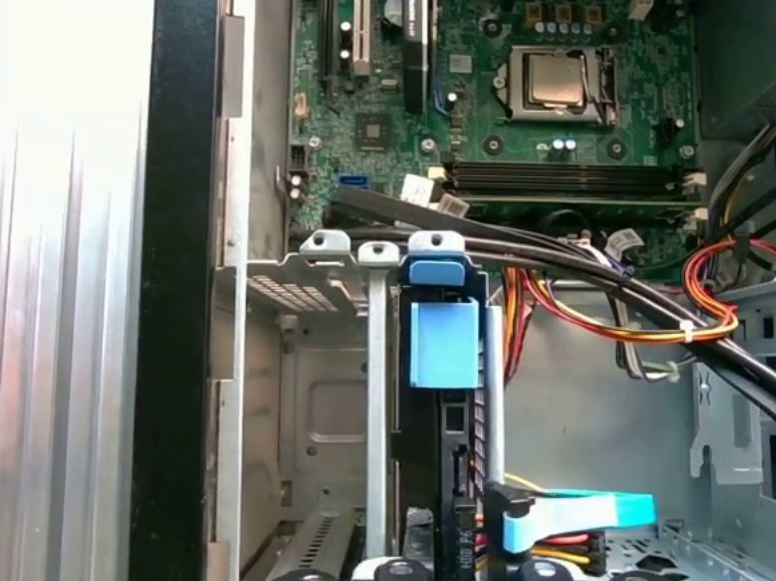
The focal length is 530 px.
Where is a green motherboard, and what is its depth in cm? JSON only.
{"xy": [354, 132], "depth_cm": 30.9}
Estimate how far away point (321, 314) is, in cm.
31.2
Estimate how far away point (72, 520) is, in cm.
30.2
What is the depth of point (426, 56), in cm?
24.7
